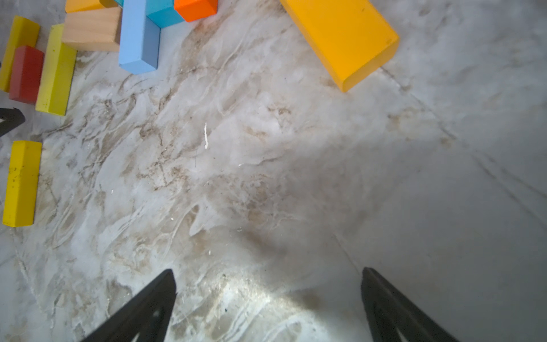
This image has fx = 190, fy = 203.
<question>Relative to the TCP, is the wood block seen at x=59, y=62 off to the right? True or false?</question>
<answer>False.</answer>
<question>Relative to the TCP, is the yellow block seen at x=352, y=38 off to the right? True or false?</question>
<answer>True.</answer>
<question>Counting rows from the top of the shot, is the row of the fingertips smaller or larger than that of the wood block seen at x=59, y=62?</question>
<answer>Larger.</answer>
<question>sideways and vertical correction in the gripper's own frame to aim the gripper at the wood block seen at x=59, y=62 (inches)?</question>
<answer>Left: 8.8 inches, then up: 3.6 inches.</answer>
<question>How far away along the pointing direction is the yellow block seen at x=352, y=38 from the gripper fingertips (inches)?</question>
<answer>1.9 inches.</answer>
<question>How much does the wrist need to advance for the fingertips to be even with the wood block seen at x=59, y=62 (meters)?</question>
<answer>0.163 meters.</answer>
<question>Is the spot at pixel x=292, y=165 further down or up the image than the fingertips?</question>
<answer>Up.</answer>
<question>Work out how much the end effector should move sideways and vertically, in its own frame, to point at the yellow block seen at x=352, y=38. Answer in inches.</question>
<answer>Right: 1.6 inches, then up: 3.9 inches.</answer>
